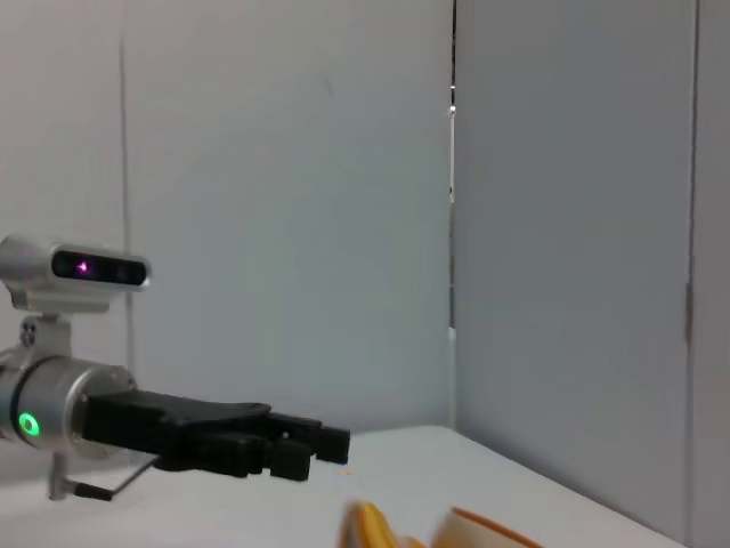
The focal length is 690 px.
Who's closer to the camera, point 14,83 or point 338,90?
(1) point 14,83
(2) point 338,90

(1)

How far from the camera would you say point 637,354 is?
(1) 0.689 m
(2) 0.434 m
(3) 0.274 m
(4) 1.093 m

(1)

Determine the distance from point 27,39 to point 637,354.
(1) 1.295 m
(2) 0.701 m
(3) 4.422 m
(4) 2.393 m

(2)

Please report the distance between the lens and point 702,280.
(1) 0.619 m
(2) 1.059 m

(1)

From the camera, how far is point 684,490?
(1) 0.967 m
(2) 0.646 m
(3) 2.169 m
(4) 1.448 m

(2)

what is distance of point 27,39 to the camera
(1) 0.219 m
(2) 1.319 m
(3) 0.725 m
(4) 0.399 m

(3)

